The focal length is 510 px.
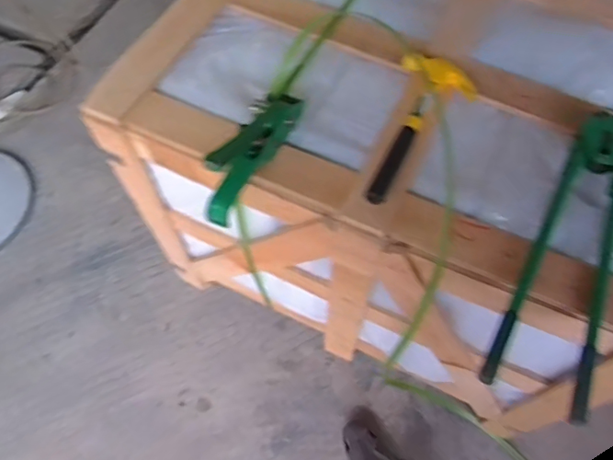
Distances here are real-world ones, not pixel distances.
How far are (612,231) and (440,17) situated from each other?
56.8cm

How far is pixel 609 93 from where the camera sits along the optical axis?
100.3 cm

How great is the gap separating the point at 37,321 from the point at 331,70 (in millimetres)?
1214

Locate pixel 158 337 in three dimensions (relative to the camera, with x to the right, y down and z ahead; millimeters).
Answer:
(-447, 325, 1603)

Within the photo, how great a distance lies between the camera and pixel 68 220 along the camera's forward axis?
178.1 centimetres

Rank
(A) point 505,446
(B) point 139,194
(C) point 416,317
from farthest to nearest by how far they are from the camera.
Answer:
1. (A) point 505,446
2. (B) point 139,194
3. (C) point 416,317

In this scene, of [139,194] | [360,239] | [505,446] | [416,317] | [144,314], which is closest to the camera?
[360,239]

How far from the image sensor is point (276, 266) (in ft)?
3.64

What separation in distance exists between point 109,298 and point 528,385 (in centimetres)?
124.9

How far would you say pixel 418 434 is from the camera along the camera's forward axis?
1481 mm

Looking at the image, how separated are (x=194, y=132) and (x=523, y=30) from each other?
28.60 inches

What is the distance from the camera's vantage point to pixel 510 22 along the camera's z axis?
1.09 metres

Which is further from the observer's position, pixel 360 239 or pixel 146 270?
pixel 146 270

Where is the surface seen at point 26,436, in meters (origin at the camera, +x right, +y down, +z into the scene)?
(-0.761, 0.563, 1.468)

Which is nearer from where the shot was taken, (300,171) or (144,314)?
(300,171)

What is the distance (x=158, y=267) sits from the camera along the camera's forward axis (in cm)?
170.5

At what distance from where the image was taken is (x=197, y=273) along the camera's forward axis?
1.48 metres

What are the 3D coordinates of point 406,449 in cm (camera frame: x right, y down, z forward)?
(28.9, 63.1, 146.3)

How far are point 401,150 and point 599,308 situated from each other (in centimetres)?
38.6

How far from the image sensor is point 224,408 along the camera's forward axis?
4.848 ft

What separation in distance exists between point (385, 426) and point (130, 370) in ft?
2.52

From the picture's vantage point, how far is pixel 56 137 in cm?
179.8

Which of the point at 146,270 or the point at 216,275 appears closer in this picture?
the point at 216,275
